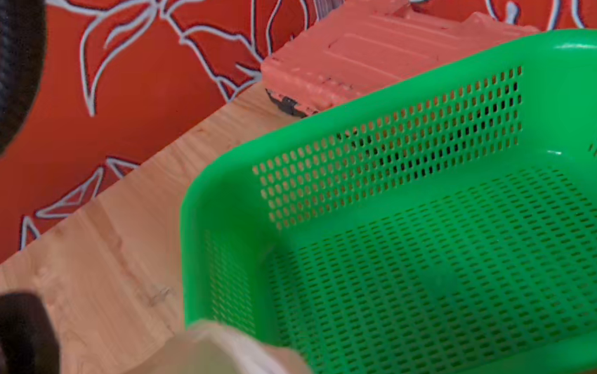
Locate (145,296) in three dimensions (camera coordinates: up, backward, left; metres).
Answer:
(-0.106, -0.469, 0.160)

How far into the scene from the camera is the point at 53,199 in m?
0.646

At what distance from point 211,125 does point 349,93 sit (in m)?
0.227

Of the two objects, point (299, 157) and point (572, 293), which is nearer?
point (572, 293)

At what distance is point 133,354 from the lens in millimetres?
418

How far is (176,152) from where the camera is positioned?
2.126ft

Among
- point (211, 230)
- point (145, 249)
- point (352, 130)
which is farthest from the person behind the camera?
point (145, 249)

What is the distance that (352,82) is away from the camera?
0.543m

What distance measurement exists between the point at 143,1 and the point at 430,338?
53.0 cm

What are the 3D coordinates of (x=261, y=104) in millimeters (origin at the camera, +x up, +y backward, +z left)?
(103, -676, 54)

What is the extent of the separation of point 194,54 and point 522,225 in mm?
500

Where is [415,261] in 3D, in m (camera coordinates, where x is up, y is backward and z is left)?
(-0.063, -0.414, -0.100)

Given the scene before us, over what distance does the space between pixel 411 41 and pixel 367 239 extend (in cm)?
24.4

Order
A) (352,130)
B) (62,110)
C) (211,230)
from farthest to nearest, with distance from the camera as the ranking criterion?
(62,110)
(352,130)
(211,230)

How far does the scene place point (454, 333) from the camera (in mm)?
357

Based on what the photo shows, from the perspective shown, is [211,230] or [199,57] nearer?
[211,230]

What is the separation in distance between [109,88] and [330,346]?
463mm

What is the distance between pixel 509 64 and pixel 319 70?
0.216 metres

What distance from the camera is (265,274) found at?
0.441 meters

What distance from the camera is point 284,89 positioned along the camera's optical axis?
0.611m

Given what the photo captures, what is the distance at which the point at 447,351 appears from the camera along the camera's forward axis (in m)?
0.347

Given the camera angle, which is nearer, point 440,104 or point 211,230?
point 211,230

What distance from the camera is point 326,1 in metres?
0.805
